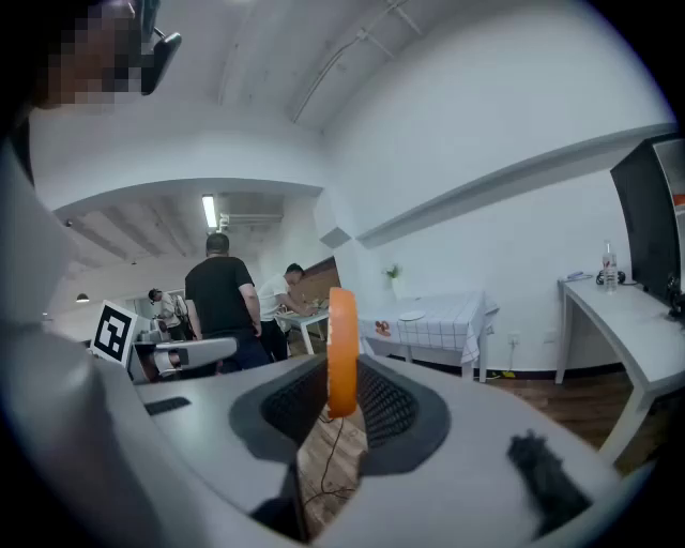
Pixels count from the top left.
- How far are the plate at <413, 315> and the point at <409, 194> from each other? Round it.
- 0.9 meters
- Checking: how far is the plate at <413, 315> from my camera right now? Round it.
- 0.9 meters
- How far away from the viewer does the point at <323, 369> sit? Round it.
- 0.1 meters
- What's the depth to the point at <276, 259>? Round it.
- 4.4 meters
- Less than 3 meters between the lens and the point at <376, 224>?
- Yes
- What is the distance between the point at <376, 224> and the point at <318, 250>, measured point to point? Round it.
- 1.3 meters
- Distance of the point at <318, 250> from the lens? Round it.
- 2.5 meters
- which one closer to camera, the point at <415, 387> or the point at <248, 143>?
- The point at <415, 387>
